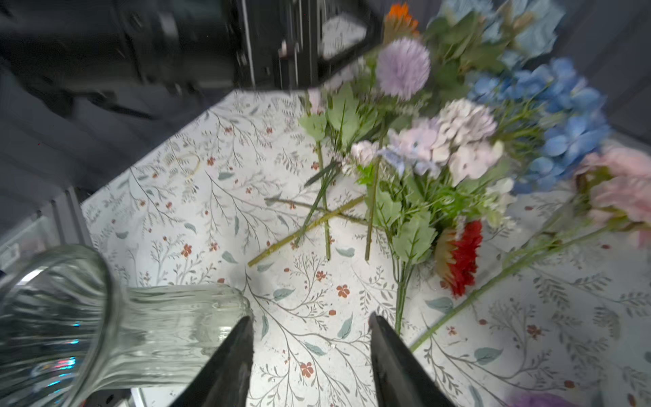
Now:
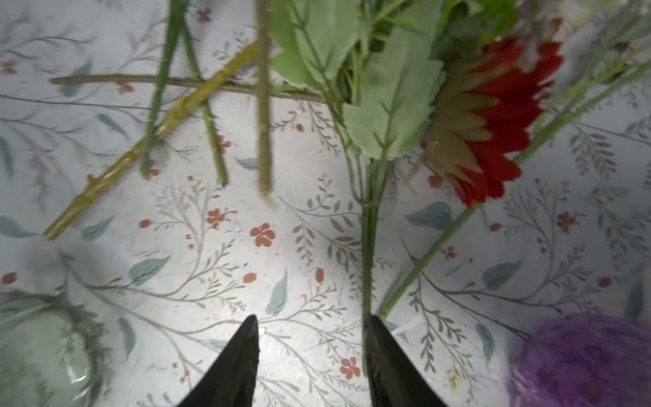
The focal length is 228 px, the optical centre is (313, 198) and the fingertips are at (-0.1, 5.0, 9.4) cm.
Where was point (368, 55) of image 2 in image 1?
[403, 222]
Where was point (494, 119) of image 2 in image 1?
[457, 256]
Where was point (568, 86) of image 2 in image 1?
[522, 248]
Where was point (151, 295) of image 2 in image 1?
[281, 307]
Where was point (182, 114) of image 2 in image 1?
[317, 223]
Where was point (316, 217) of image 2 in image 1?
[373, 288]
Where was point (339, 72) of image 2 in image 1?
[392, 224]
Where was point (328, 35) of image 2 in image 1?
[389, 213]
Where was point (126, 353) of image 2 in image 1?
[262, 336]
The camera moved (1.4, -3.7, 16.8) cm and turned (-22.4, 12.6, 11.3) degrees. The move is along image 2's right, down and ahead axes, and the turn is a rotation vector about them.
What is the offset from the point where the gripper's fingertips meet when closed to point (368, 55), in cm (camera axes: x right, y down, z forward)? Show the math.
Match in image 1: (403, 222)
Lens distortion: small, but non-square pixels can throw off triangulation
Depth ≈ 9.7 cm
Right of the camera ≈ 2.4 cm
Down from the camera ≈ -5.7 cm
Offset = (right, down, depth) − fingertips = (2.4, -5.7, 9.7) − (-0.1, 5.0, 9.4) = (2.5, -10.7, 0.3) cm
Between the fingers? no
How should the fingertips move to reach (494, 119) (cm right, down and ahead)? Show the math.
Match in image 1: (457, 256)
Lens distortion: small
Corrected for the turn = (457, 256) rotated by (22.4, -12.6, -11.3) degrees = (394, 143)
Shift in x = 394 − 494 = -100 px
Pixels from centre = 394 − 313 = 81 px
Depth = (focal length × move right − pixels from centre × move ahead) ÷ shift = (228 × 1.4 − 81 × 16.8) ÷ (-100) = (319.2 − 1360.8) ÷ (-100) = -1041.6 ÷ (-100) = 10.4 cm
Right of the camera ≈ 8.3 cm
Down from the camera ≈ -3.4 cm
Offset = (right, down, depth) − fingertips = (8.3, -3.4, 10.4) − (-0.1, 5.0, 9.4) = (8.4, -8.4, 1.0) cm
Between the fingers? no
